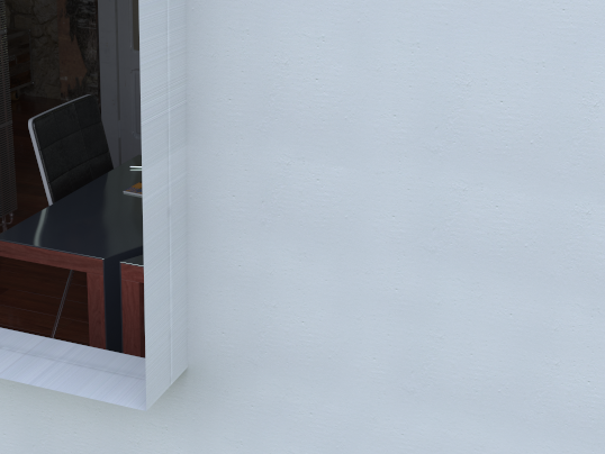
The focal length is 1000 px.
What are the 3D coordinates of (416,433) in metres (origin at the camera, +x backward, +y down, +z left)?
(-2.31, 0.47, -0.26)

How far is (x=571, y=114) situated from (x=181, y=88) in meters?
0.84

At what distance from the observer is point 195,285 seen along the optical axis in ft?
7.80

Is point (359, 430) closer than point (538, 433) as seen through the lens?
No

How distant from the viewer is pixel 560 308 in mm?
2084

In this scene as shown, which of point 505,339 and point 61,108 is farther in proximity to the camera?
point 61,108

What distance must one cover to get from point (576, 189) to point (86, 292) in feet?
9.29

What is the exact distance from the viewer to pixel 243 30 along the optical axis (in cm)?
211

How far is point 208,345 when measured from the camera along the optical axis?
2.43m

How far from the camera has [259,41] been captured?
2.11 m

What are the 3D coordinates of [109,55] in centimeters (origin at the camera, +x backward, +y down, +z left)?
(-554, -96, 107)

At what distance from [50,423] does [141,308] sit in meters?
0.54

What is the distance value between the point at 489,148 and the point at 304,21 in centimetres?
47

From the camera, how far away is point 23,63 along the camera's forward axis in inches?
277

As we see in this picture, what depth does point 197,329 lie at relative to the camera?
2422 millimetres

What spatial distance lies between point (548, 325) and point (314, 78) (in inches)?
28.4

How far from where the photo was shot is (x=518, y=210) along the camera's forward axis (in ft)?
6.69

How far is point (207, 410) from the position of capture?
8.19 ft

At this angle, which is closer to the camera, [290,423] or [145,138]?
[145,138]

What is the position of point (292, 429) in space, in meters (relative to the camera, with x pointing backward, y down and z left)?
(-2.43, 0.48, 0.02)

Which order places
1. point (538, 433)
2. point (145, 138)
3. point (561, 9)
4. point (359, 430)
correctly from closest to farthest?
point (561, 9), point (145, 138), point (538, 433), point (359, 430)

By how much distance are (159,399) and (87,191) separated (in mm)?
1308

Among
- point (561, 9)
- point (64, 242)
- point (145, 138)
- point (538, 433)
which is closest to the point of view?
point (561, 9)
